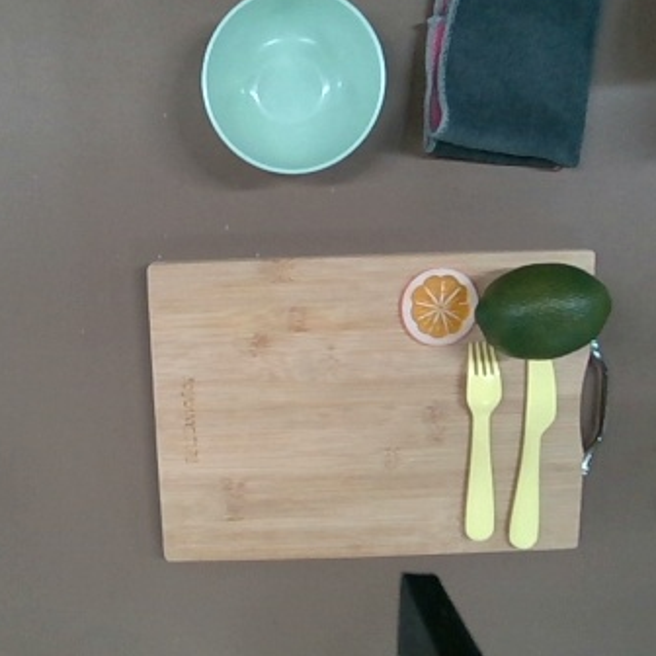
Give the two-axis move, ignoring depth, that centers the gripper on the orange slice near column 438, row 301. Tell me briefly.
6.5 in right and 1.0 in up in the gripper frame.
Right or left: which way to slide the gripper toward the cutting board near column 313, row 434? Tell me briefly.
Right.
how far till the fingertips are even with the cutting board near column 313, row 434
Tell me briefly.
Looks like 16.0 in.
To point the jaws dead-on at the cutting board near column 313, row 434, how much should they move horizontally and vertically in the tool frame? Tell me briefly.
You'd move 3.0 in right and 3.1 in down.
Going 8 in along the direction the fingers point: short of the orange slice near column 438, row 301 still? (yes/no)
yes
